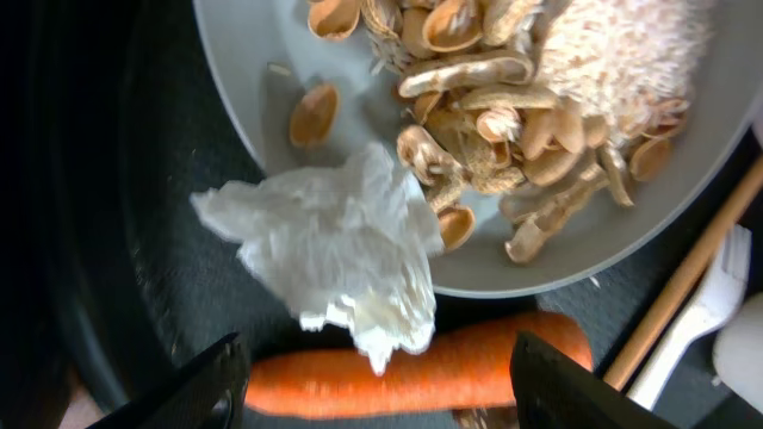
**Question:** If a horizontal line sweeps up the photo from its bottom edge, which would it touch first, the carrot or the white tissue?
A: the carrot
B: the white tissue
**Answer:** A: the carrot

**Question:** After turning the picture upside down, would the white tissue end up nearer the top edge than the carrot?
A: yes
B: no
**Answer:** B: no

